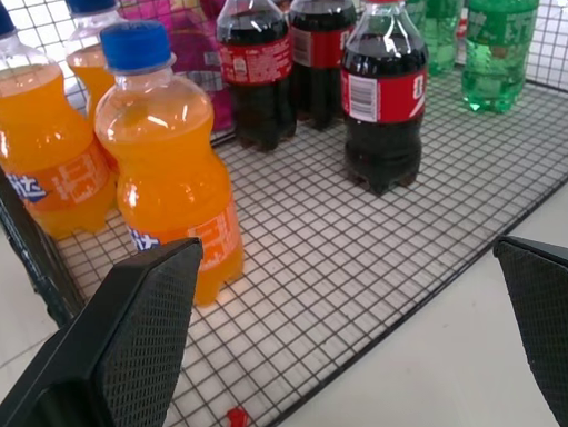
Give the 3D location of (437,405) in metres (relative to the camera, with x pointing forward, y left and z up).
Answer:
(0.204, -0.073, -0.092)

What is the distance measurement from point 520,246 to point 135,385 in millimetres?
81

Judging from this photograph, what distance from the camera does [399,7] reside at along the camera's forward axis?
0.907 feet

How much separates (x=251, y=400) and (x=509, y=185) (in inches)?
9.80

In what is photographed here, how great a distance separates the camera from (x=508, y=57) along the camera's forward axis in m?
0.382

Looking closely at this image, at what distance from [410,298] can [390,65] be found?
148 mm

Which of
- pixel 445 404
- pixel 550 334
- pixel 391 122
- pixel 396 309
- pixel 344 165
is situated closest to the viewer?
pixel 550 334

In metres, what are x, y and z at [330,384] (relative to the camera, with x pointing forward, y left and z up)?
(0.219, -0.023, -0.086)

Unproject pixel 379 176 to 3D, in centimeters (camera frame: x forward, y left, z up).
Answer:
(32.5, -7.2, 2.8)

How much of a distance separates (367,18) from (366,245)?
15.0 cm

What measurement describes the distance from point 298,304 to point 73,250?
0.173 m

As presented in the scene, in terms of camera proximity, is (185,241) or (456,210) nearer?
(185,241)

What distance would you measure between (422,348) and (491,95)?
29.0cm

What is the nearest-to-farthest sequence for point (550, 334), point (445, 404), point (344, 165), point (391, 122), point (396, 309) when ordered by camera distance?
1. point (550, 334)
2. point (445, 404)
3. point (396, 309)
4. point (391, 122)
5. point (344, 165)

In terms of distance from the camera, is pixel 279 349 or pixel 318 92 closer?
pixel 279 349

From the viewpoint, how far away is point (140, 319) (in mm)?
71

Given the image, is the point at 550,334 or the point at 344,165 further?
the point at 344,165

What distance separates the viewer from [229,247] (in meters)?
0.254

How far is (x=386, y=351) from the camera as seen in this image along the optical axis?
0.753 feet

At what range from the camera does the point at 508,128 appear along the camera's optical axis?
39.6cm

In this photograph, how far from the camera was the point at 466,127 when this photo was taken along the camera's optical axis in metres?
0.406

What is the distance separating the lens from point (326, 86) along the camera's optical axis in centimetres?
39.1

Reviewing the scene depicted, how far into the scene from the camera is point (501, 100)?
1.351ft
